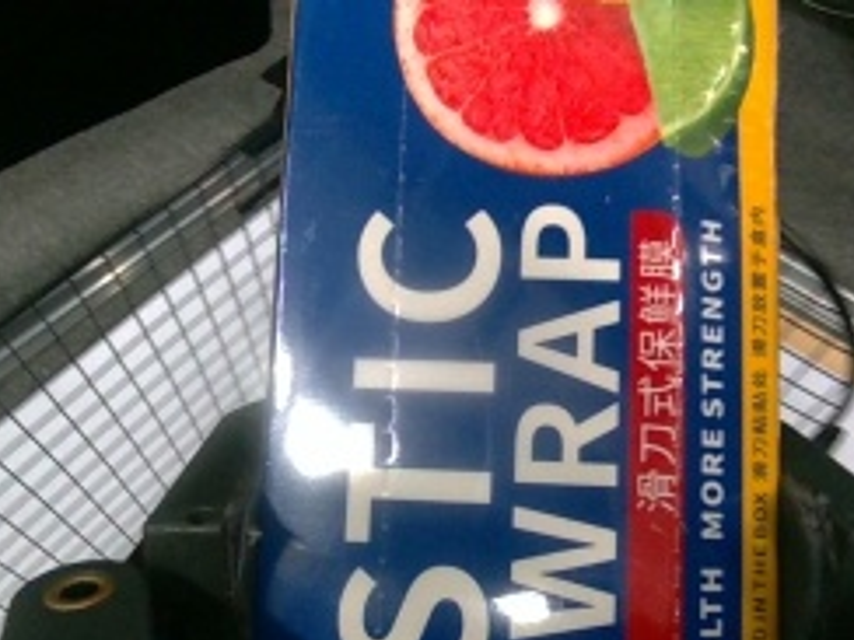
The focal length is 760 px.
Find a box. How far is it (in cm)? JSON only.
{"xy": [516, 571], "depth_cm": 6.5}
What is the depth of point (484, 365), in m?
0.066
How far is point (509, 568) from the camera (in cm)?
6.5
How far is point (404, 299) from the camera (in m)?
0.067
